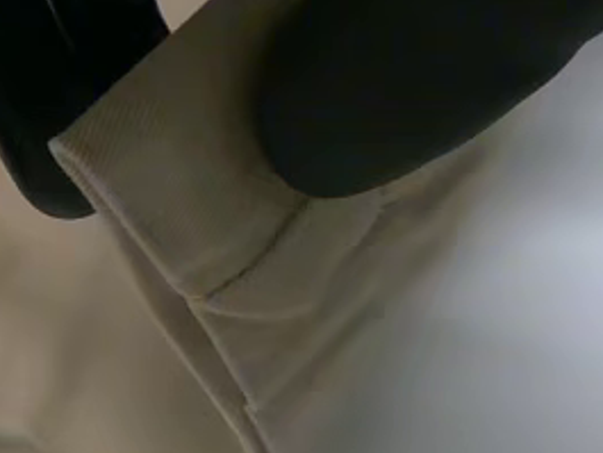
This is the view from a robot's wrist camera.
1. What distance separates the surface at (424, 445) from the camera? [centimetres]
21.4 cm
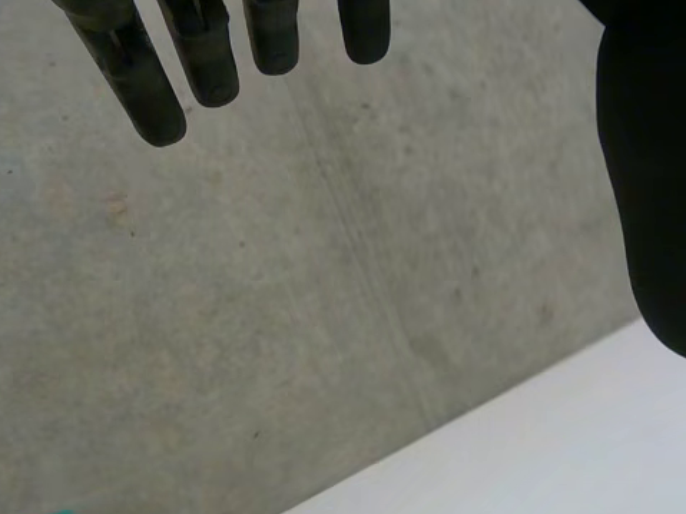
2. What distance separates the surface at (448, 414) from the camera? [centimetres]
73.7 cm
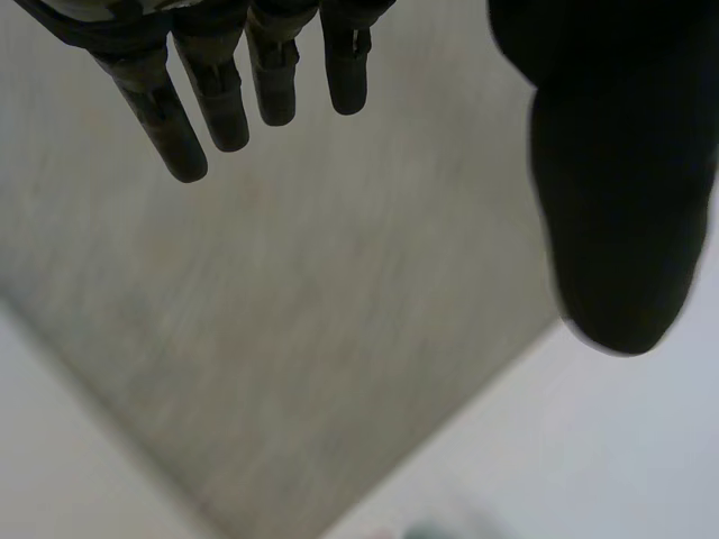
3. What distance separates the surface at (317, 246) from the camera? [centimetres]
57.8 cm
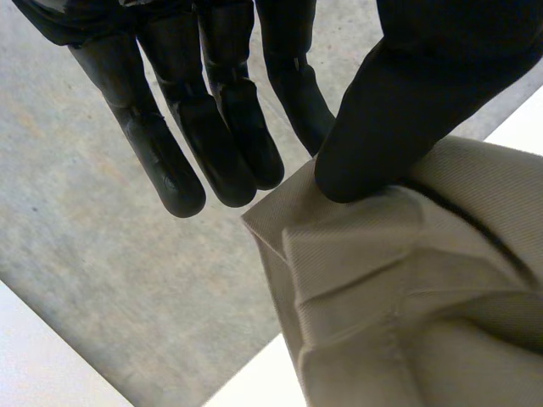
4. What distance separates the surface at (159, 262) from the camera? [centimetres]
60.7 cm
